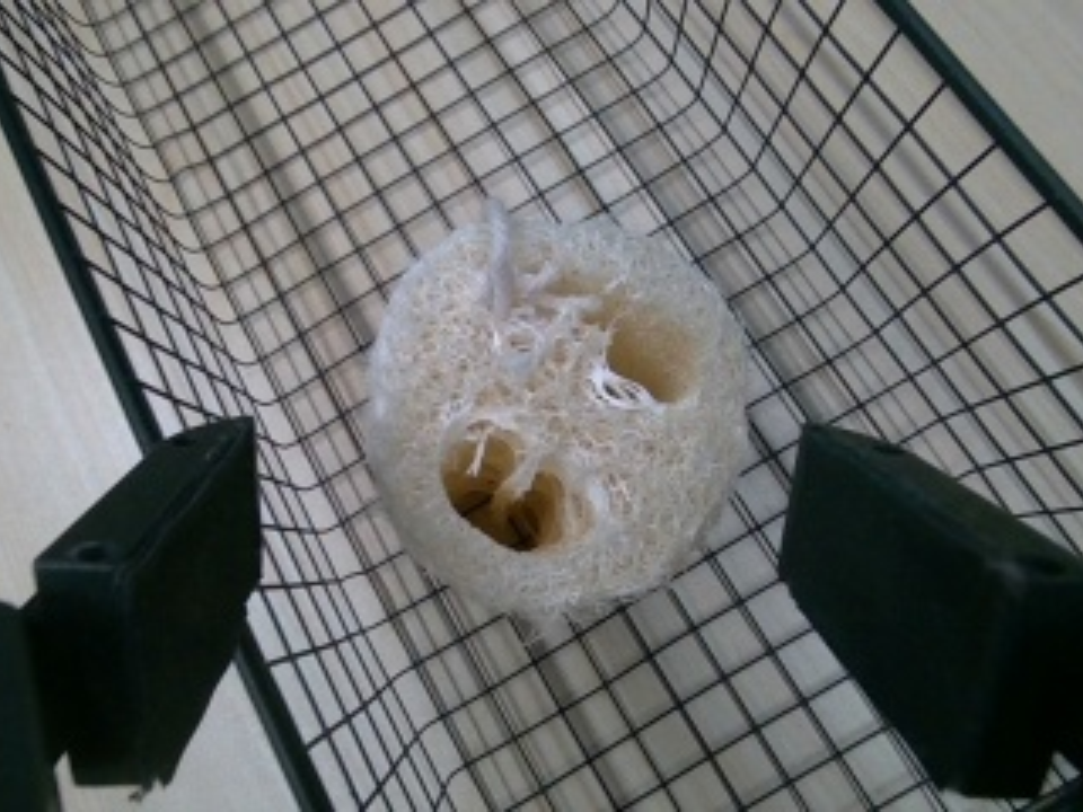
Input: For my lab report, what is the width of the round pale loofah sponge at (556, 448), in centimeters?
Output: 6.0 centimeters
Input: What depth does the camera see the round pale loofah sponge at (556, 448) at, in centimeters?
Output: 11.4 centimeters
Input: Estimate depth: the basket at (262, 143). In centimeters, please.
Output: 22.2 centimeters
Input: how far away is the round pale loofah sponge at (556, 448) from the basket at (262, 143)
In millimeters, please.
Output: 156 millimeters
